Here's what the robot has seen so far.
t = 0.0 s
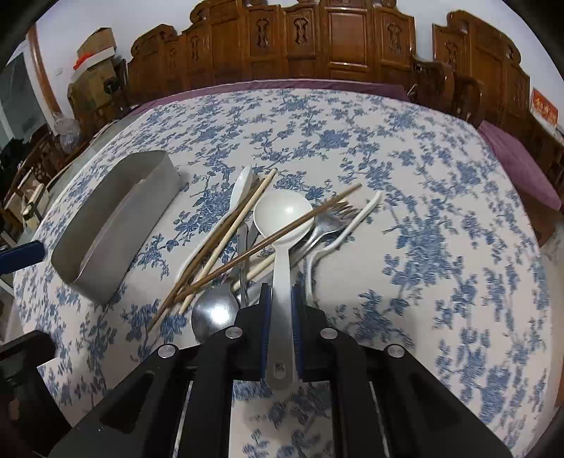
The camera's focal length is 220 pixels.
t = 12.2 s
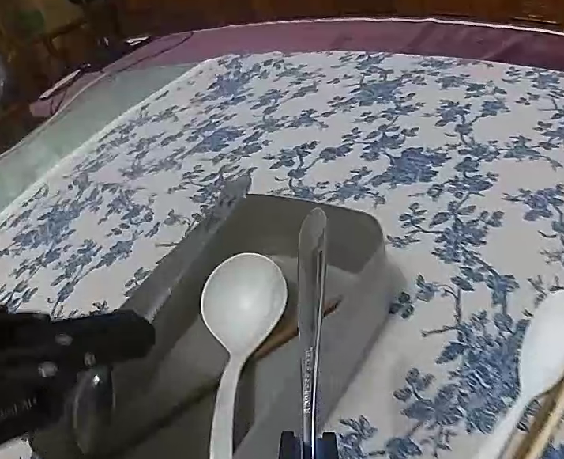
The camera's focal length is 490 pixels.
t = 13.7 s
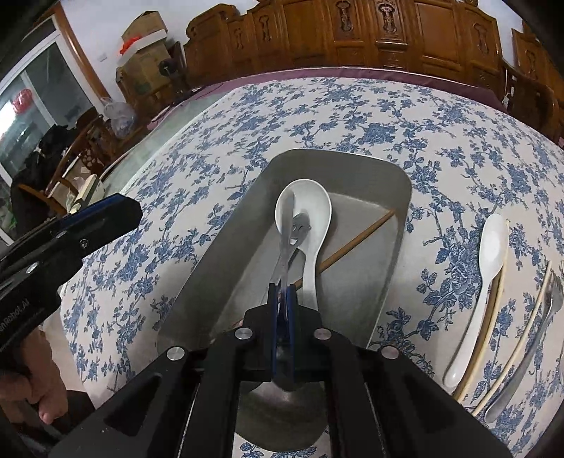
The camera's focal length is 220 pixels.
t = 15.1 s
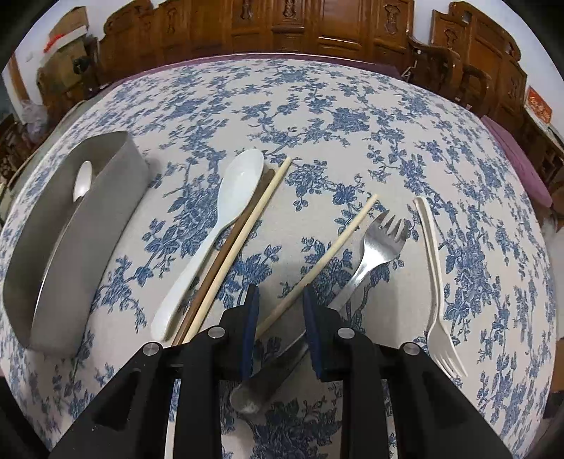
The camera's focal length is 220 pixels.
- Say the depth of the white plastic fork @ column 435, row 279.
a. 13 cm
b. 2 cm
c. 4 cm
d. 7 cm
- a.
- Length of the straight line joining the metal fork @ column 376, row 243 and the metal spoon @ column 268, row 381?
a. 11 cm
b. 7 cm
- a.
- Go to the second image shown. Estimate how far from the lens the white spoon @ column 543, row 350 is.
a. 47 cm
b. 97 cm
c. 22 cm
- c.
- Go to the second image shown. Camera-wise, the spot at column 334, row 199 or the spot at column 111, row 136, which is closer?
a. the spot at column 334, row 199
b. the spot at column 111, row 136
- a.
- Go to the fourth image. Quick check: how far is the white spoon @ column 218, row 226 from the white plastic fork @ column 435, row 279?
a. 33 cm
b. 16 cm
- b.
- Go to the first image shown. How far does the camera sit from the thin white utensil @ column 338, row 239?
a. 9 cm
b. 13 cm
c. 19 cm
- c.
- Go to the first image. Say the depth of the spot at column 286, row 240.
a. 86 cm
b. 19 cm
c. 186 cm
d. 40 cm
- b.
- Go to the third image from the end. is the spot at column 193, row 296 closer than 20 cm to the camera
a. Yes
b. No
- b.
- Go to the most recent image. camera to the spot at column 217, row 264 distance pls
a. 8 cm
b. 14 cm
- b.
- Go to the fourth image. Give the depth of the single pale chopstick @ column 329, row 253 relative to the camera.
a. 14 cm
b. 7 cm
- a.
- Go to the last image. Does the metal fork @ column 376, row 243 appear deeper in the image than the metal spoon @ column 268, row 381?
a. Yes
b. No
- a.
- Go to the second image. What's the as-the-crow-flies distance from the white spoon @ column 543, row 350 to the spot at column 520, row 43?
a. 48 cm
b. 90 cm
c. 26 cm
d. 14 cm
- b.
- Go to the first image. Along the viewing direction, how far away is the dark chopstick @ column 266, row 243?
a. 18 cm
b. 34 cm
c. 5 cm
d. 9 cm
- a.
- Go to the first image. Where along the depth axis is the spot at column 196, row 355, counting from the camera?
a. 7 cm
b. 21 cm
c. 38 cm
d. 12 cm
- a.
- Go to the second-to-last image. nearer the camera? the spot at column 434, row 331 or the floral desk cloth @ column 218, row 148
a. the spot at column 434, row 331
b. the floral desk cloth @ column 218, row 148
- a.
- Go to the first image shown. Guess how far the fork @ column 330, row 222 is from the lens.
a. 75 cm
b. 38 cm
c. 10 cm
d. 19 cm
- d.
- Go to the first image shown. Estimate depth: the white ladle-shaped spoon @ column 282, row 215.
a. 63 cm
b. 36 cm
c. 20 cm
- c.
